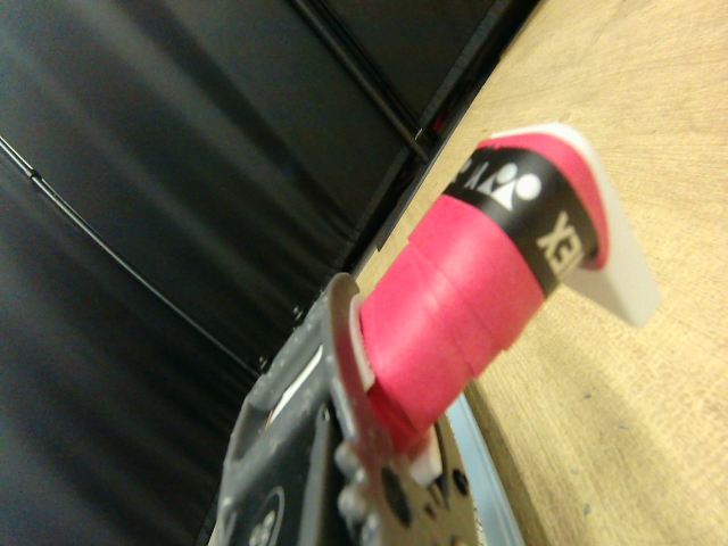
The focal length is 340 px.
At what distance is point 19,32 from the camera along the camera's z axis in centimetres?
48.9

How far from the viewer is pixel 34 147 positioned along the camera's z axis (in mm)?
524

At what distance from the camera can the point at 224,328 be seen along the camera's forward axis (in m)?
0.658

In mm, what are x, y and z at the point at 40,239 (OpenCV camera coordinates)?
(-485, -18, 549)

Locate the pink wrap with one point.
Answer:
(460, 316)

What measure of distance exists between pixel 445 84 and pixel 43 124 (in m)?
0.664

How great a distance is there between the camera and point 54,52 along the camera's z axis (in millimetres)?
505

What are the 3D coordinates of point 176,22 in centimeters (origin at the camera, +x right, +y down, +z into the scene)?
(-25.3, -35.5, 52.3)

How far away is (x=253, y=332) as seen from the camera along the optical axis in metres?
0.674

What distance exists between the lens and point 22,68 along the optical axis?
0.501 m

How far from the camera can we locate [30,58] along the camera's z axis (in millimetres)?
500

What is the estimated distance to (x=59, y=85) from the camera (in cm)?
51.6
